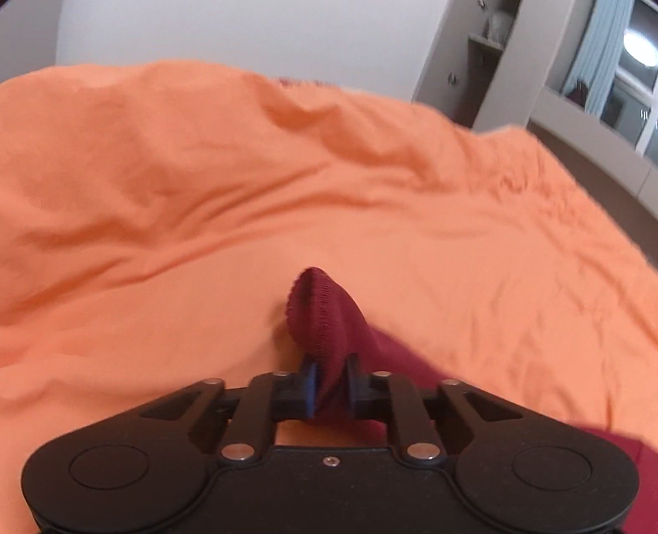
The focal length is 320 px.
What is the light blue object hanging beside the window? It is a curtain.
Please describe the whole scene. A black two-jawed gripper in the foreground holds a fold of dark red fabric with a stitched edge. Behind it, a wrinkled orange cloth fills most of the view. In the background are a pale wall, a partly open shelving area, and a window with a light blue curtain.
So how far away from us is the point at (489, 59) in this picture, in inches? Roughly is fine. 60
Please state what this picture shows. The picture shows a black gripper pinching a piece of dark red fabric in front of a large, wrinkled orange cloth.
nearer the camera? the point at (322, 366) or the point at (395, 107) point at (322, 366)
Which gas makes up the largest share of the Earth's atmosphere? Nitrogen
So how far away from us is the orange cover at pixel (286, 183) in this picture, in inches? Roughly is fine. 13
